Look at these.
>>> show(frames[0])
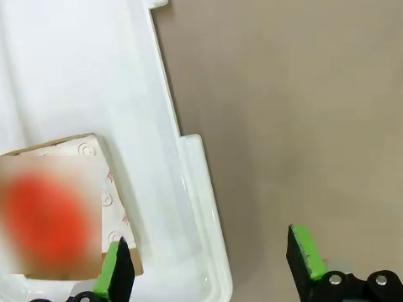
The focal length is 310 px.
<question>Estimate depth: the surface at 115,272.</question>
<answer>~11.6 cm</answer>
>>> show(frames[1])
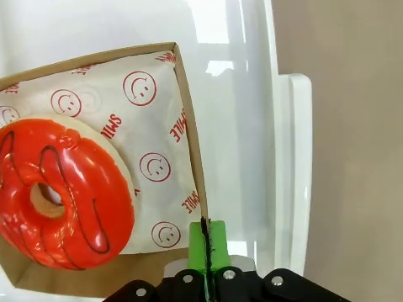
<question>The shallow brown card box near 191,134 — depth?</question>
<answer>~14.8 cm</answer>
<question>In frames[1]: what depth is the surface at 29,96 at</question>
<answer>~14.9 cm</answer>
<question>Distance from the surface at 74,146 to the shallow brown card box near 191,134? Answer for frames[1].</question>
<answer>~5.7 cm</answer>
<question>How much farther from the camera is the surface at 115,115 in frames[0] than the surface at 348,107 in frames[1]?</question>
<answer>7.0 cm</answer>
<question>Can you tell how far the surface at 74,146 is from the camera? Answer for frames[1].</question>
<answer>~13.8 cm</answer>
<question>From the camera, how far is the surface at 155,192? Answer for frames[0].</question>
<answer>~25.5 cm</answer>
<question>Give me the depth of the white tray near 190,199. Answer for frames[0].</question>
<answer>~23.7 cm</answer>
